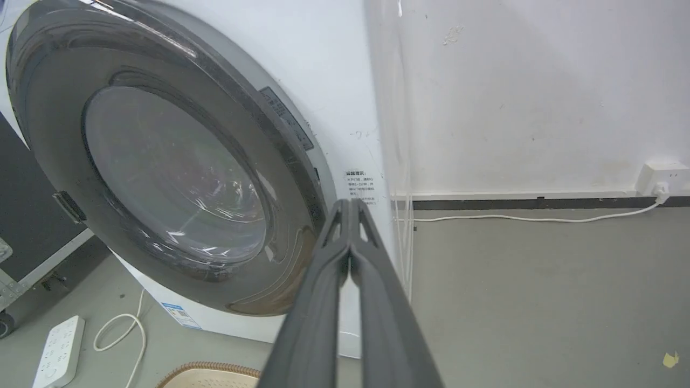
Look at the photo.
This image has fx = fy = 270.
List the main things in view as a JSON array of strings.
["washing machine", "gripper fingers", "white power strip", "white cables", "plug at the wall", "round item with a tan rim", "wall", "grey floor"]
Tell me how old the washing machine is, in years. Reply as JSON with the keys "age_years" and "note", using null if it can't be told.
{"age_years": null, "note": "The photo doesn't show how old the washing machine is."}
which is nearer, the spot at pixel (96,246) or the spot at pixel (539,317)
The spot at pixel (539,317).
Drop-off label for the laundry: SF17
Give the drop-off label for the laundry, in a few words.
SF17
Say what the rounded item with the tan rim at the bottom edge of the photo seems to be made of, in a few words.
Woven wicker or a similar material
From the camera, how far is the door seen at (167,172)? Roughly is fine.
16 inches.
